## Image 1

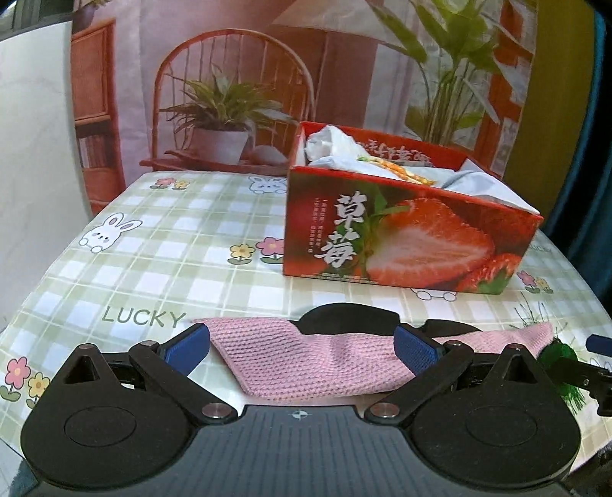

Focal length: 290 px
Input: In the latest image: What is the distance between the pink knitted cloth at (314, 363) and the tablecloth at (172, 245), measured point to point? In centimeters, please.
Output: 24.1 cm
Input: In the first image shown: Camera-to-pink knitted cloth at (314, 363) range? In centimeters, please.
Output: 20.6 cm
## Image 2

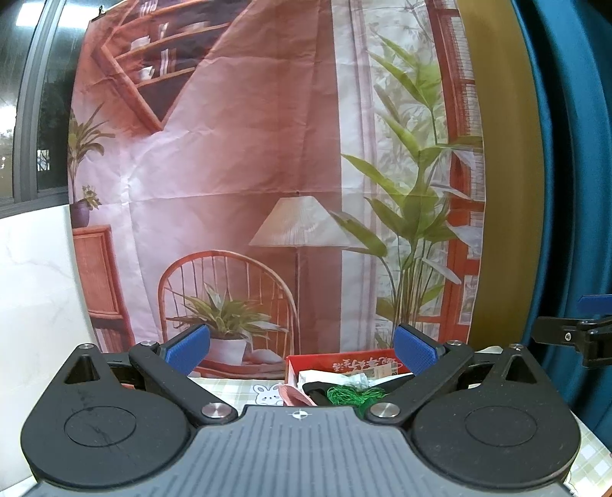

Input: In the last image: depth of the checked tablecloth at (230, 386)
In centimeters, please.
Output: 62.9 cm
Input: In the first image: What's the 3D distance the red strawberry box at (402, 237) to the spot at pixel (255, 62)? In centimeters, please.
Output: 50.5 cm
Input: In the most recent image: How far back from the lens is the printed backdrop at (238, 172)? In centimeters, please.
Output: 66.4 cm
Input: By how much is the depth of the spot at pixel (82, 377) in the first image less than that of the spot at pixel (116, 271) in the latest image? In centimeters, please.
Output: 68.1 cm
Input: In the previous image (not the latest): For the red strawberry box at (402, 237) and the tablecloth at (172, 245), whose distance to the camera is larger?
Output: the tablecloth
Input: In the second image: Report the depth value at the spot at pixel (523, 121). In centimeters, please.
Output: 58.3 cm
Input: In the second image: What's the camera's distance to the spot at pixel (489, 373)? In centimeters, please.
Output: 6.7 cm
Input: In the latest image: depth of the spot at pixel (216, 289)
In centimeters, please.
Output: 73.2 cm
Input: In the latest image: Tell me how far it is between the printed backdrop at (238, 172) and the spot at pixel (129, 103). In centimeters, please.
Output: 43.7 cm
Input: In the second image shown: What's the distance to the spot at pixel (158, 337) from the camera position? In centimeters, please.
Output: 78.6 cm
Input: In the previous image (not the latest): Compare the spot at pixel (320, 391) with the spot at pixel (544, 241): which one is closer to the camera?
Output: the spot at pixel (320, 391)
